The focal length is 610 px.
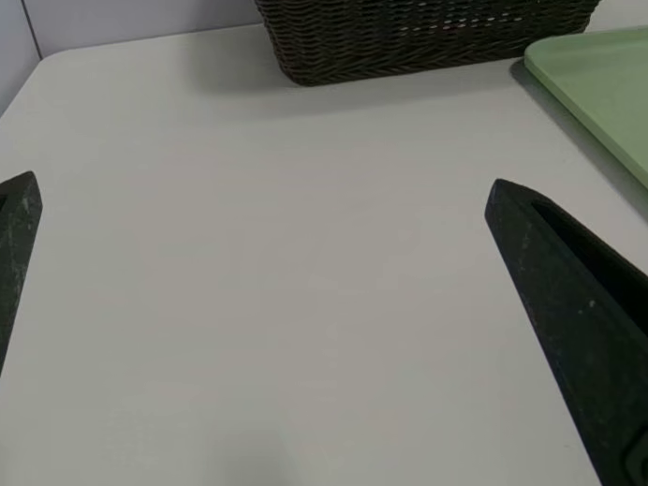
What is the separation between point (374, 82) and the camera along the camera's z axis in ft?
1.597

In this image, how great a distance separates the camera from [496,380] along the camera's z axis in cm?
26.0

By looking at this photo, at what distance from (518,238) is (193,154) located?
32.8 centimetres

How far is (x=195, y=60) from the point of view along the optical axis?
0.554m

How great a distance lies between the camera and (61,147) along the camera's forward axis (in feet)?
1.438

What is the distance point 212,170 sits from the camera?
1.305 feet

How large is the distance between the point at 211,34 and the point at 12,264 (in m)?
0.557

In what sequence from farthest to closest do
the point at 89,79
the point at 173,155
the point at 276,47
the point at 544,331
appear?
the point at 89,79
the point at 276,47
the point at 173,155
the point at 544,331

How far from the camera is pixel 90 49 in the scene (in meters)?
0.604

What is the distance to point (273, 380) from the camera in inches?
10.31

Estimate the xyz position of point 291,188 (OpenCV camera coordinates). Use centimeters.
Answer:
(-2.1, -3.4, 37.6)

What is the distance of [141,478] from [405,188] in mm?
221

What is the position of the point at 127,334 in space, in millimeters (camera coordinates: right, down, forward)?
(-95, 45, 284)

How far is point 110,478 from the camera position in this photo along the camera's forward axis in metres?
0.227

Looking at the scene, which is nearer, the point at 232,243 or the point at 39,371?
the point at 39,371

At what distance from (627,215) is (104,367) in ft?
0.897

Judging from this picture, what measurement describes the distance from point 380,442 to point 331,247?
0.388 ft

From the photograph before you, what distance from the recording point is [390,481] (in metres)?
0.227

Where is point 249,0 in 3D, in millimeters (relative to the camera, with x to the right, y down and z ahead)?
(-76, -248, 601)

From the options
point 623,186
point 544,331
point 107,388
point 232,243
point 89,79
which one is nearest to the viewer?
point 544,331

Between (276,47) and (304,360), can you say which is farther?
(276,47)

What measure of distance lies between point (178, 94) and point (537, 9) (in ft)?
0.928

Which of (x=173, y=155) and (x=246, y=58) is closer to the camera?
(x=173, y=155)
